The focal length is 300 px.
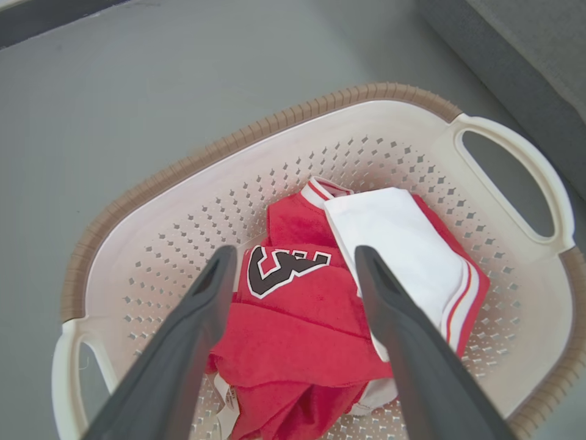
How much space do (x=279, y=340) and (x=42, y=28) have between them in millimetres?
581

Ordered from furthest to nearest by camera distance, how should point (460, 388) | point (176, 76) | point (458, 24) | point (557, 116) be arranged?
point (176, 76)
point (458, 24)
point (557, 116)
point (460, 388)

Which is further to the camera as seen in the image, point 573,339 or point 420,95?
point 420,95

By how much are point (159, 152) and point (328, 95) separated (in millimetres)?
264

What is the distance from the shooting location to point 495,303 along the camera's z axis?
0.761ft

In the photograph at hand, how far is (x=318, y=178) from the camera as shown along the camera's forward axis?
0.947 feet

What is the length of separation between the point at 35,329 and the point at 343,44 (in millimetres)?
549

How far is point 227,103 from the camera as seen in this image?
1.378 ft

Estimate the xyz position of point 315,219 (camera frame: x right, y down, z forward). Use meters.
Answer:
(0.020, -0.001, 0.255)

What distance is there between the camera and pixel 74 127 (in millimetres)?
402

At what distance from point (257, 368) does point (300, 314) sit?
0.051 m

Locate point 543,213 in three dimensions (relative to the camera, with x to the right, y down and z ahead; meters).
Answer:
(0.328, -0.009, 0.369)

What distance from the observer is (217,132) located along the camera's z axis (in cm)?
40.4

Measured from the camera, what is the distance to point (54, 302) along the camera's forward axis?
32.5 centimetres

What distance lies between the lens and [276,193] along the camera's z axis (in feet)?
0.930

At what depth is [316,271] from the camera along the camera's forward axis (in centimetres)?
22.4

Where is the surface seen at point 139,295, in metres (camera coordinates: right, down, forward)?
(-0.118, 0.058, 0.228)

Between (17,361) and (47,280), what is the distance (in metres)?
0.088

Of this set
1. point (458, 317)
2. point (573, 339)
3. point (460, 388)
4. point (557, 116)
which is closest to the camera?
point (460, 388)

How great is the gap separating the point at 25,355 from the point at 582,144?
2.060 ft

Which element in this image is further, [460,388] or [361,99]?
[361,99]

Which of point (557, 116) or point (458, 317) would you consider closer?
point (458, 317)

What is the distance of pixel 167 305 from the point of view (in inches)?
10.34
